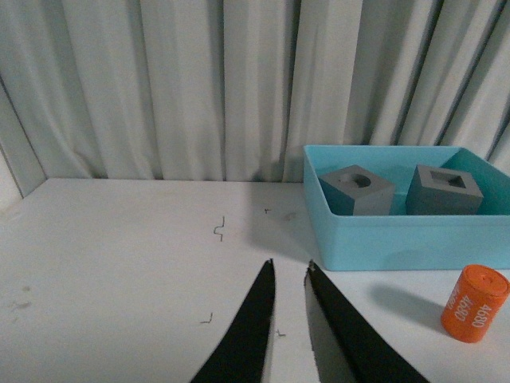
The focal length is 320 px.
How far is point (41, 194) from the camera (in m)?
0.632
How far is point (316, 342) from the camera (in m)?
0.085
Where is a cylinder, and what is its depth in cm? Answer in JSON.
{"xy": [476, 303], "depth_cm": 33.9}
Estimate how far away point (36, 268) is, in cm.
46.2
